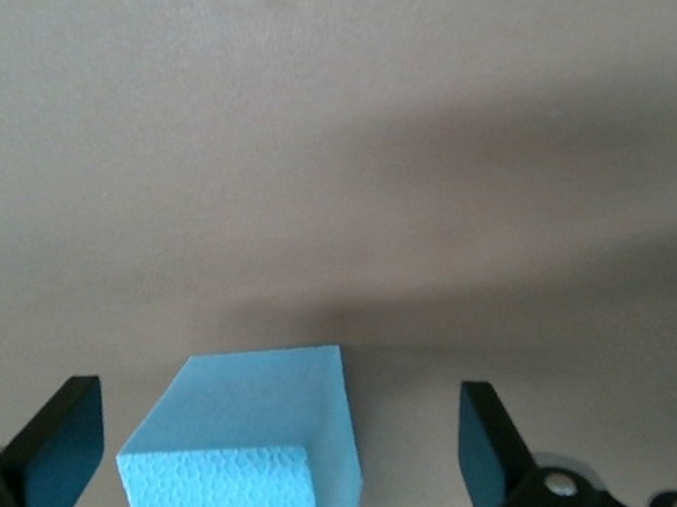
The blue block located at (x=239, y=460), relative to the gripper: left side or right side?
=> left
Would you say the end effector should go up or down, in its camera view, to point directly at the blue block located at (x=239, y=460)?
=> down
